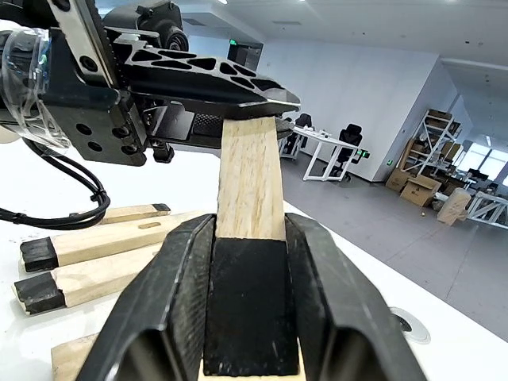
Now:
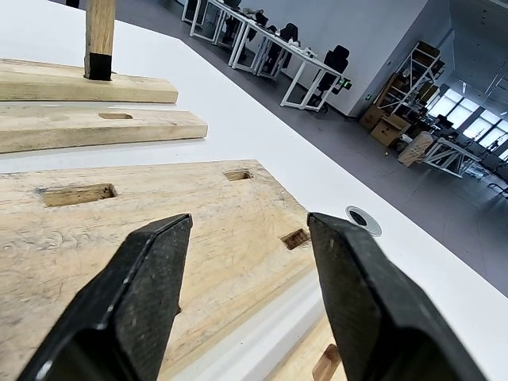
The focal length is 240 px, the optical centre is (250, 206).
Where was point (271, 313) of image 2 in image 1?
out of view
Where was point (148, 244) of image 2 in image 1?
on the gripper
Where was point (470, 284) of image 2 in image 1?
out of view
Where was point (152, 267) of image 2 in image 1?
on the gripper
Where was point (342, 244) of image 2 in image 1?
on the gripper
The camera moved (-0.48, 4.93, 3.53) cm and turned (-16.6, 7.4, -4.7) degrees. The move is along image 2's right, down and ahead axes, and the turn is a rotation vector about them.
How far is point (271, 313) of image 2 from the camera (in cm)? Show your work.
Match in image 1: out of view, so can't triangulate
Depth ≈ 16.2 cm
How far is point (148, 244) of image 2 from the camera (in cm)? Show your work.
Match in image 1: it moves with the camera, so can't triangulate
Depth ≈ 6.5 cm
